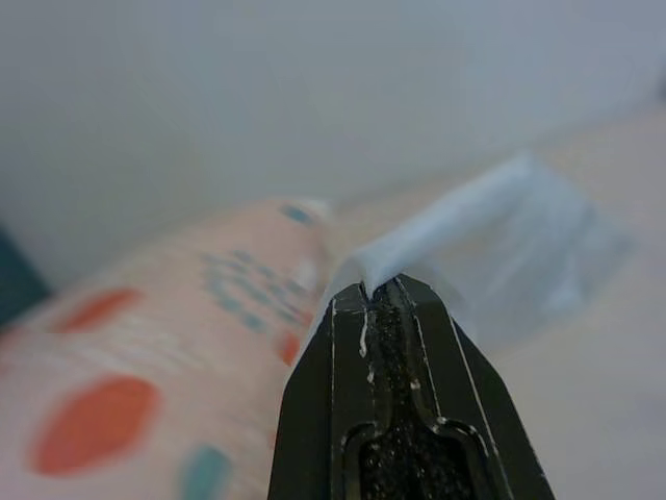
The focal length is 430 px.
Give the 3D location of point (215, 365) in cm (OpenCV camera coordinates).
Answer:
(-7.8, 7.3, 27.2)

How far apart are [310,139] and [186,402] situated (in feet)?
2.183

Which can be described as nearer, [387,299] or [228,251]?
[387,299]

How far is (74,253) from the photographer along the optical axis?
0.873 m

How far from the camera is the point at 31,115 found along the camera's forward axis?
0.801 meters

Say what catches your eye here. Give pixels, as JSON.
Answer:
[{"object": "wrapper", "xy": [490, 233]}]

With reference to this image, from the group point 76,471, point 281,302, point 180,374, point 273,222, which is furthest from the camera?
point 273,222

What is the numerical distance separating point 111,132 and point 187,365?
0.717 meters

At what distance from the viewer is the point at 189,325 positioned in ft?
0.955

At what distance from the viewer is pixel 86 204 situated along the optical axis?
2.766 ft

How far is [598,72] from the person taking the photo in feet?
2.655

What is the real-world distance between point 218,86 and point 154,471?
0.748 m

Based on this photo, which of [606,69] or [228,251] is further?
[606,69]

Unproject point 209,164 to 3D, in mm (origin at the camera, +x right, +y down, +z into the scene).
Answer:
(-254, -174, 836)

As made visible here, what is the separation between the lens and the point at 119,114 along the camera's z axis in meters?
0.807

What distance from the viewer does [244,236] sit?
43.2cm

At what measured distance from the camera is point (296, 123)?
0.823 m

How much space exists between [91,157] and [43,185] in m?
0.115
